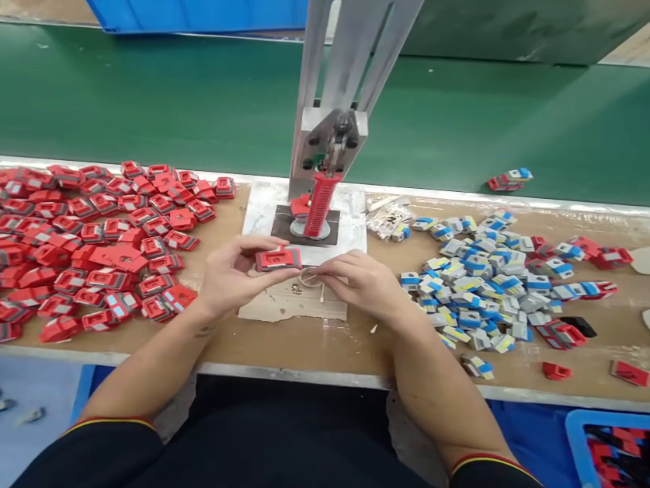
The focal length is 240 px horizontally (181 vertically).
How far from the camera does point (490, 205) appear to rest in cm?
51.0

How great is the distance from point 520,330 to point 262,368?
0.361 meters

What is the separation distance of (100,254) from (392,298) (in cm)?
40.5

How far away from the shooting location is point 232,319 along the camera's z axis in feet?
1.059

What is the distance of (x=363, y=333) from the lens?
0.358m

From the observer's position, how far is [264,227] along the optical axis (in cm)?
38.5

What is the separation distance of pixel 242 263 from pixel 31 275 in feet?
1.001

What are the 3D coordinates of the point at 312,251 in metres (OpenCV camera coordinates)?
(-0.022, 0.015, 0.383)

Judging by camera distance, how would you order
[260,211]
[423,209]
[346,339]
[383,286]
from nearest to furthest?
[383,286]
[346,339]
[260,211]
[423,209]

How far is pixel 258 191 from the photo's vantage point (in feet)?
1.355

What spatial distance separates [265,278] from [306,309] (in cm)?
13.5

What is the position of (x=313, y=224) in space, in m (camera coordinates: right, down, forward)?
(-0.013, -0.026, 0.252)

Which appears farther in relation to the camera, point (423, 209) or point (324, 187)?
point (423, 209)

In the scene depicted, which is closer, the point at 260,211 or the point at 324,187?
the point at 324,187

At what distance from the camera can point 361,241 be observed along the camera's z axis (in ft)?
1.338

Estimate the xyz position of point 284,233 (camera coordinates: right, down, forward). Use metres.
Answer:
(-0.061, -0.021, 0.359)

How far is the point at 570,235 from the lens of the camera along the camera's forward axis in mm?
521

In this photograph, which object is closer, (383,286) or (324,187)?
(324,187)

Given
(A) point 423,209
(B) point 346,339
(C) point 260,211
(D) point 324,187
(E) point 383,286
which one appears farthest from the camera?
(A) point 423,209

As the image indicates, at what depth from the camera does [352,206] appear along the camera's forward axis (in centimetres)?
43.2

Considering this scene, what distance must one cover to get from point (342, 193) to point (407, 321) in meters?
0.284

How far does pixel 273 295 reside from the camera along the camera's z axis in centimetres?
35.0

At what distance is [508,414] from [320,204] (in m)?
0.556
